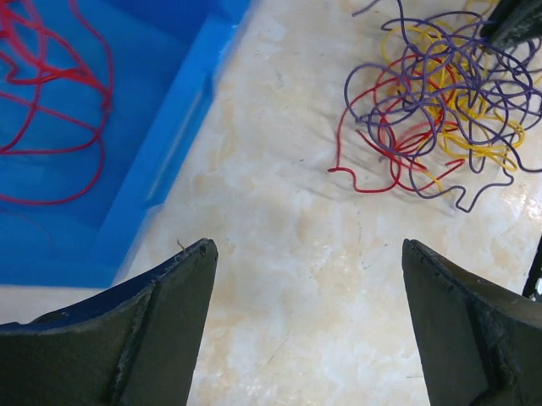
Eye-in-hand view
Farther one, point [453, 334] or point [361, 376]? Answer in a sentence.
Of point [453, 334] and point [361, 376], the one with the larger depth is point [361, 376].
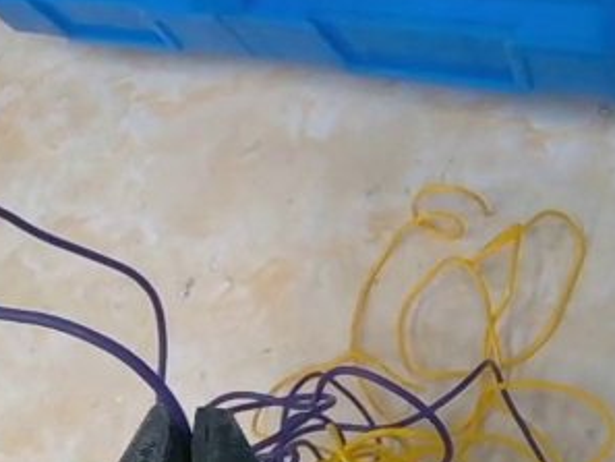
Farther one, point [110, 340] or point [584, 266]? Answer in a sentence.
Of point [110, 340] and point [584, 266], the one with the larger depth is point [110, 340].
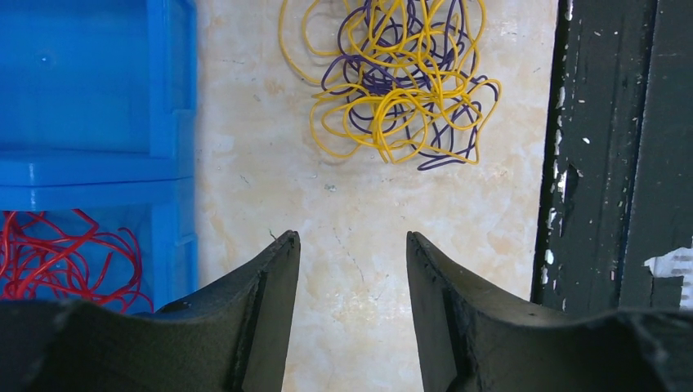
Farther one, point [633, 61] or point [287, 276]? Answer in a sentence.
Of point [633, 61] and point [287, 276], the one with the larger depth is point [633, 61].
